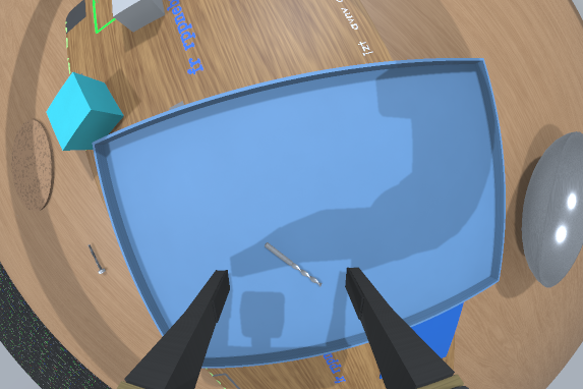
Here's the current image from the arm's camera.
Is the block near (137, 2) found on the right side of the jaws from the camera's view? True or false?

false

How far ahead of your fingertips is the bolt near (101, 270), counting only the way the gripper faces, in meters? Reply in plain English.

The forward distance from the fingertips along the gripper's pointing direction to the bolt near (101, 270) is 0.009 m.

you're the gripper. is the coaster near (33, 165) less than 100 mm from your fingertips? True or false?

false

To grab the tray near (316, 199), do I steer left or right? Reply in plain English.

To bring the tool in line with the tray near (316, 199), nudge it right.

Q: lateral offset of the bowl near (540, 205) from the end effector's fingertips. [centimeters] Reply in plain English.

Seen from the wrist camera, the bowl near (540, 205) is offset from the fingertips by 20.7 cm to the right.

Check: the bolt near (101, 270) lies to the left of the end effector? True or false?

true

